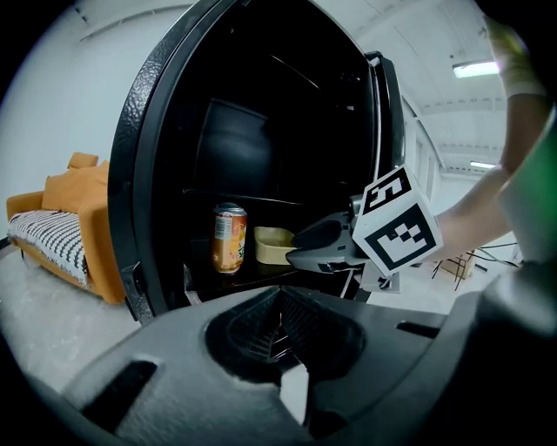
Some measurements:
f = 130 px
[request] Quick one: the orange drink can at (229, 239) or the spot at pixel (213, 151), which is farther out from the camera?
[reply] spot at pixel (213, 151)
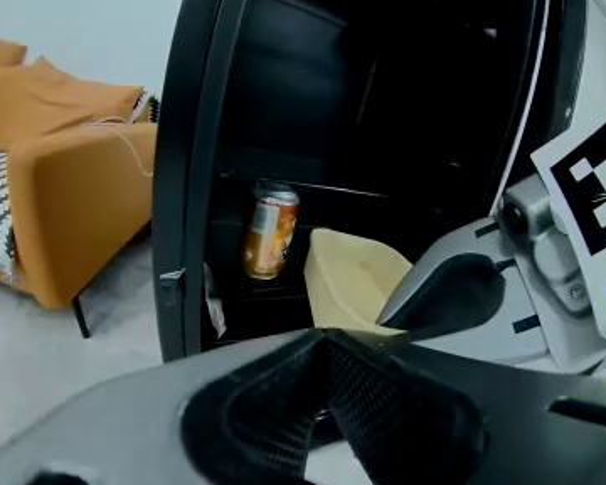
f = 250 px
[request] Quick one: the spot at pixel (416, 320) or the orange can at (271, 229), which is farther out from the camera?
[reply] orange can at (271, 229)
